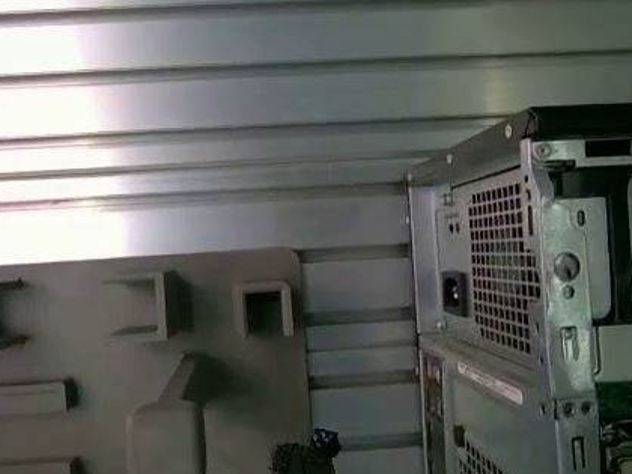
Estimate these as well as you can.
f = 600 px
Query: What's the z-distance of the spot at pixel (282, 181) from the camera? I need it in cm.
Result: ~37.3 cm.
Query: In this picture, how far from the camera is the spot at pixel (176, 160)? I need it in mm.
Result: ~365 mm.
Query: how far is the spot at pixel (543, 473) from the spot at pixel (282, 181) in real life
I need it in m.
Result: ~0.219 m.
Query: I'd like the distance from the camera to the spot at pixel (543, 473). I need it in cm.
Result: ~22.1 cm.
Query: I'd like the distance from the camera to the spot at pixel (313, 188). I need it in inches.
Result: ~14.8 in.
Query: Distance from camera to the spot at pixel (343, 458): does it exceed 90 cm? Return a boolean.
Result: False
